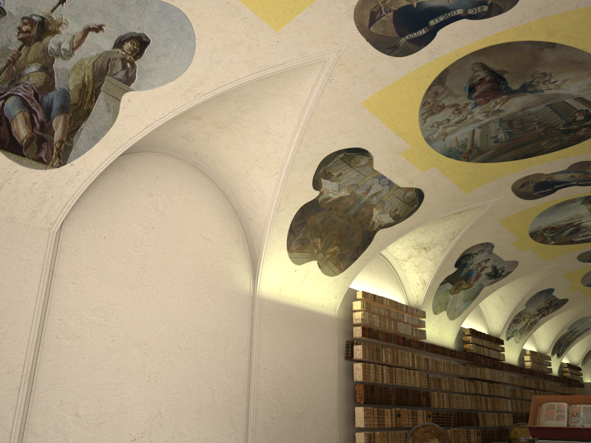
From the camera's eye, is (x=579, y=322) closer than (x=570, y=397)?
No

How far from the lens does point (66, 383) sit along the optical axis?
7.86 m

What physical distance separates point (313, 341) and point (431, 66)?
23.1ft

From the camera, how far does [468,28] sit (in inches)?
326

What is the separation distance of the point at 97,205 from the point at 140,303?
189 cm

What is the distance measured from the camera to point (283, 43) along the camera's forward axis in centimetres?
823

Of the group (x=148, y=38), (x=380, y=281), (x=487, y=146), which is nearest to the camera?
(x=148, y=38)

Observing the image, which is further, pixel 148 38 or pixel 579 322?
pixel 579 322

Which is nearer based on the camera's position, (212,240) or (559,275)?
(212,240)

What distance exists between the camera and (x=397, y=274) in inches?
679

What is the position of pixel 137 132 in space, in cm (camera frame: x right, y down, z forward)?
(-261, -164, 843)

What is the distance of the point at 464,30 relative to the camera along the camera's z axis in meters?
8.34

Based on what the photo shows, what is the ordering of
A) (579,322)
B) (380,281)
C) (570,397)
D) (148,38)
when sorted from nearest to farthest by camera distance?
1. (148,38)
2. (570,397)
3. (380,281)
4. (579,322)

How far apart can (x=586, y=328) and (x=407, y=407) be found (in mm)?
19705

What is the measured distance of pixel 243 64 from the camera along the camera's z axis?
837 cm

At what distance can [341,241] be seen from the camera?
13.0 metres

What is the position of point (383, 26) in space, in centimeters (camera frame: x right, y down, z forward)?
(141, -329, 822)

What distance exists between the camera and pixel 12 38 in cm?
675

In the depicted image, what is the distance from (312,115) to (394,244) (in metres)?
7.50

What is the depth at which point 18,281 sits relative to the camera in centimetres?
752

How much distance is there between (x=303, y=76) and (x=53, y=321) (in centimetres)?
576

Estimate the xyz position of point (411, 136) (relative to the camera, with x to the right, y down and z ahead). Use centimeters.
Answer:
(251, -205, 1103)

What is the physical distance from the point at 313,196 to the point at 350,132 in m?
1.79
